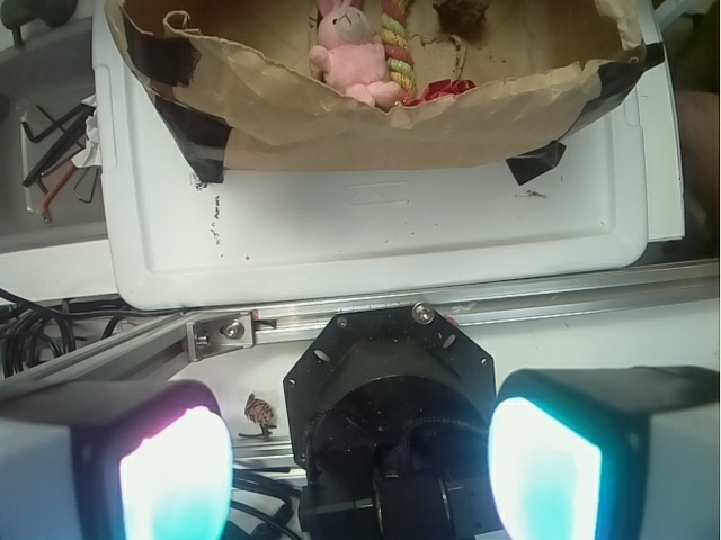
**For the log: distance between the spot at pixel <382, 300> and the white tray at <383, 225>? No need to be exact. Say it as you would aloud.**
Fifty-nine millimetres.

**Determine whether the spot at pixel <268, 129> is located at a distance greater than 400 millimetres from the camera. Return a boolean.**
False

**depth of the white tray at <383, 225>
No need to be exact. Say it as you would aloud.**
Two hundred ninety-three millimetres.

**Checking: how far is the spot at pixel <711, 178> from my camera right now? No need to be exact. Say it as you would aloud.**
Two hundred eighty-seven millimetres.

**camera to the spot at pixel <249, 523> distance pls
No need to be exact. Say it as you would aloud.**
Three hundred twenty-four millimetres.

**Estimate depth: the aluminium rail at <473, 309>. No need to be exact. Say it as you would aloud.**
Two hundred ninety-four millimetres.

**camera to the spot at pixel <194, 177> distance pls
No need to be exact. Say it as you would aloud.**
Two hundred ninety-seven millimetres.

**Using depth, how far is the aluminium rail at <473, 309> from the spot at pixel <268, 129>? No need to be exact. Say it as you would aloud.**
Two hundred six millimetres.

